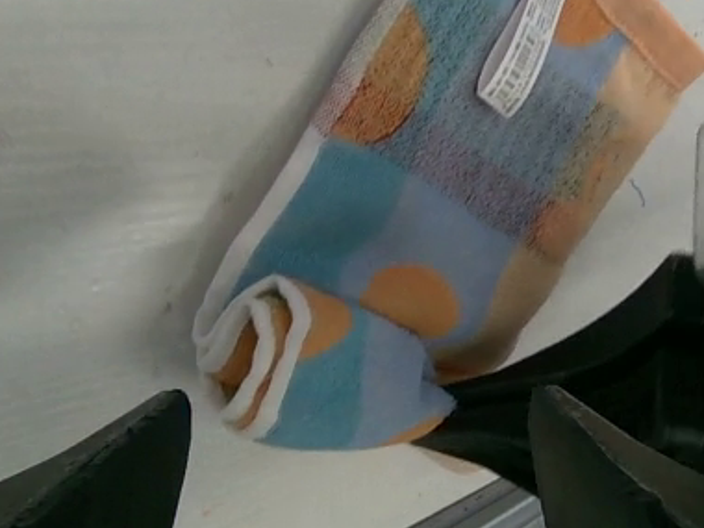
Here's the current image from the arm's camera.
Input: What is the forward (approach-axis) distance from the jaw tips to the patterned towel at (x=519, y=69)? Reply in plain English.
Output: Roughly 0.13 metres ahead of the tips.
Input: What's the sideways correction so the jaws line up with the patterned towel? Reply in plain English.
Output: That's 0.05 metres right.
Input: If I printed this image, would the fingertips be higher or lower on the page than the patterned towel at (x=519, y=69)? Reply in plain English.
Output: In the image, the fingertips appear lower than the patterned towel at (x=519, y=69).
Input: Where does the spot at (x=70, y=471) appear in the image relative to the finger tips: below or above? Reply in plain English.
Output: The spot at (x=70, y=471) appears below the finger tips in the image.
